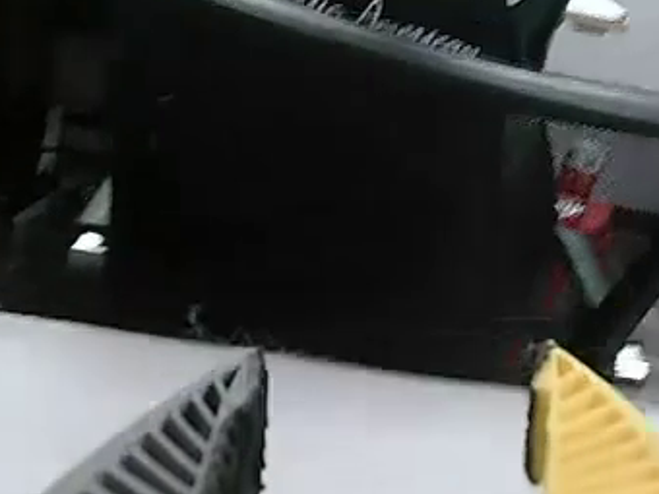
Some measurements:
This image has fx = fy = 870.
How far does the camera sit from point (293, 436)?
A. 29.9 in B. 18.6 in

B.

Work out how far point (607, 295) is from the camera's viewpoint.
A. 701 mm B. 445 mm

A.

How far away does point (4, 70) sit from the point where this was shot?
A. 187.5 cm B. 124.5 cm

A.

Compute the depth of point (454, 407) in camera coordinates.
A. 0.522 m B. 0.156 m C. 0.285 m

A.

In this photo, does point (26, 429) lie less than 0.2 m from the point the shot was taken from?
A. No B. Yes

A.

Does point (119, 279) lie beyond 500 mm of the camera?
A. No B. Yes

B.

